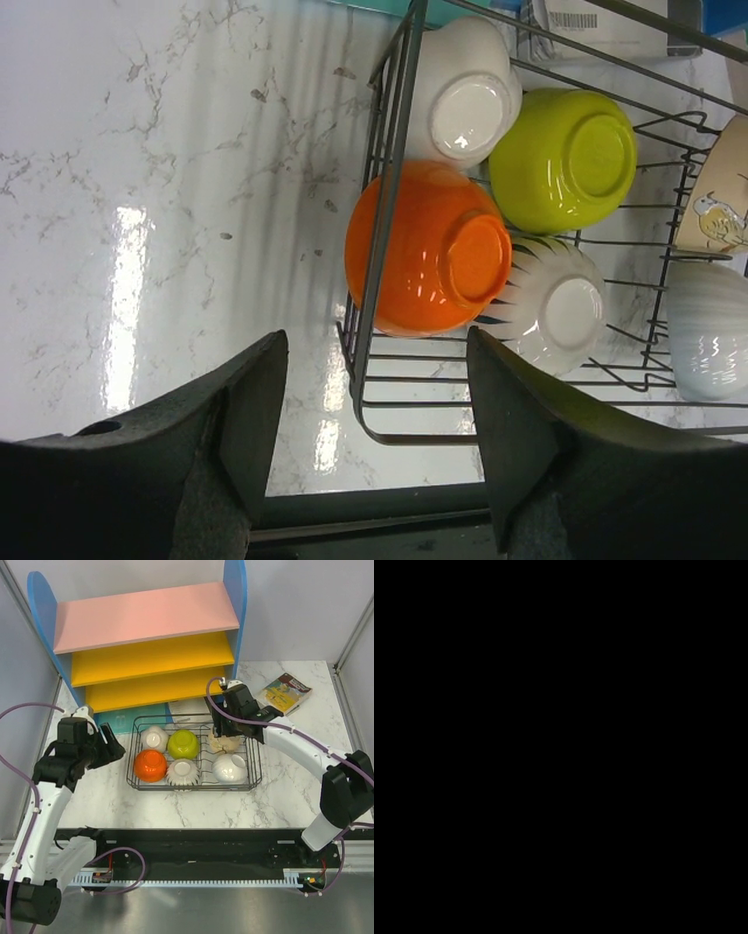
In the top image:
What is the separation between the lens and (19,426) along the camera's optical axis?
10.72 inches

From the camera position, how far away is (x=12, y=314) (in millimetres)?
263

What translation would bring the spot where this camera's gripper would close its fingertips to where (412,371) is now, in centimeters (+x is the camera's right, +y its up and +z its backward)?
(2.8, -5.3, -21.5)

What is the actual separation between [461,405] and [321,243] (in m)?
0.178

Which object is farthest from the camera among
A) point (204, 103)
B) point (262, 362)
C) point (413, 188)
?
point (204, 103)

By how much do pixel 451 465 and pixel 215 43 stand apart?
1.190 feet

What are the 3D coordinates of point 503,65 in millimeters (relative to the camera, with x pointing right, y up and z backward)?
(74, 130, -273)

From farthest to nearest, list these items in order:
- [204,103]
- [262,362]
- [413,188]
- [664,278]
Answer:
[664,278] → [204,103] → [413,188] → [262,362]

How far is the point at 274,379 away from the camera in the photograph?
130 millimetres

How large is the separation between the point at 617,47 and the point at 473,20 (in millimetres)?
167

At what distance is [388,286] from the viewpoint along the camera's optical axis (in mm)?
260

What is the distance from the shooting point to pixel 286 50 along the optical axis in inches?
11.73

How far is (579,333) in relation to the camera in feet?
1.049

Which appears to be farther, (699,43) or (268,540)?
(268,540)

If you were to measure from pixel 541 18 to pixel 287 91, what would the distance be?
19.5 centimetres

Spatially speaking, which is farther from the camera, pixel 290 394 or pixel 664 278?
pixel 664 278

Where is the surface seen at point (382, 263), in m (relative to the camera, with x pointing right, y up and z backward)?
(0.001, 0.009, -0.217)

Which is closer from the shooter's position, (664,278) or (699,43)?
(699,43)

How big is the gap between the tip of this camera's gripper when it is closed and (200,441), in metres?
0.077

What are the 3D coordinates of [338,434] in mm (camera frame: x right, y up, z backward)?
(-32, -117, -348)

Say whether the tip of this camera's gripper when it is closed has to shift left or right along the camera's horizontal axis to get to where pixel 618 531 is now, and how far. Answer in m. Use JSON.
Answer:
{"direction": "right", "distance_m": 0.033}

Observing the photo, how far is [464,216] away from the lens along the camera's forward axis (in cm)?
25.3

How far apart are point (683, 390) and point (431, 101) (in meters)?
0.296

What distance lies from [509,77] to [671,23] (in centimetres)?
9.4

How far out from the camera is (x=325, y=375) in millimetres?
338

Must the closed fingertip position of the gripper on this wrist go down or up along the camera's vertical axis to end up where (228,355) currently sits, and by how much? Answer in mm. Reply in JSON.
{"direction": "down", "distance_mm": 32}

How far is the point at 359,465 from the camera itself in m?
0.358
